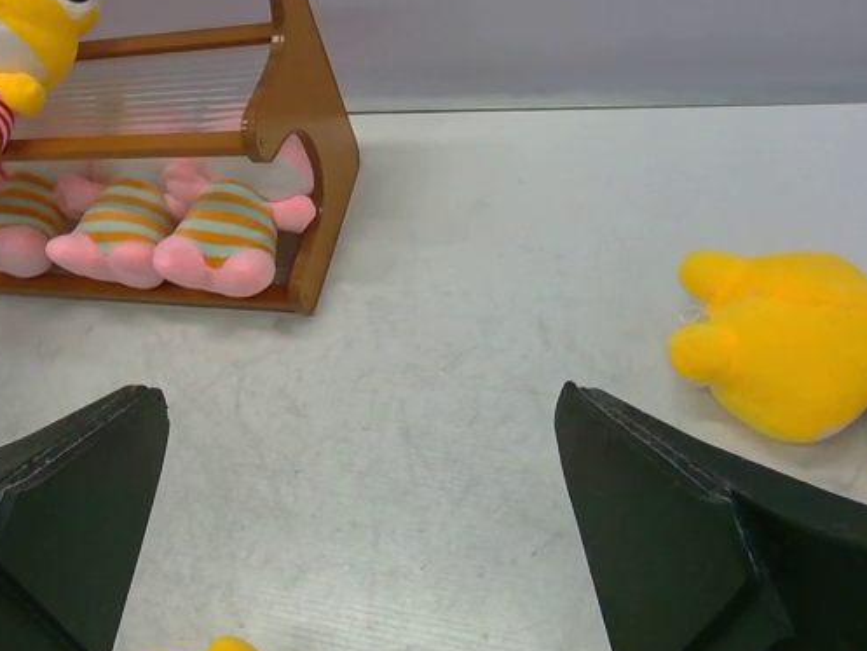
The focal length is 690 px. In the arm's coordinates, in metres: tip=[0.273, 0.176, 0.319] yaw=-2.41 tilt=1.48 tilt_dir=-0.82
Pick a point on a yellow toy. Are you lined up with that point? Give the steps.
Yellow toy: at (801, 342)
Where the gripper would land, going straight down: (506, 636)
Gap right in the picture ≈ 0.188 m
Gap up in the picture ≈ 0.132 m
Picture right, in the arm's axes = (cos(yaw), sin(yaw)) = (cos(-2.41), sin(-2.41)) = (-0.744, -0.668)
Picture up, in the arm's axes = (-sin(yaw), cos(yaw)) = (0.668, -0.744)
Move = gap right × picture right + gap up × picture up = 0.188 × (-0.744, -0.668) + 0.132 × (0.668, -0.744) = (-0.052, -0.224) m
Goal = tip + move = (0.273, 0.176) + (-0.052, -0.224) = (0.221, -0.048) m
Distance to move = √((-0.052)² + (-0.224)²) = 0.230 m
Lined up (within 0.02 m)? 0.230 ≥ 0.02, so no
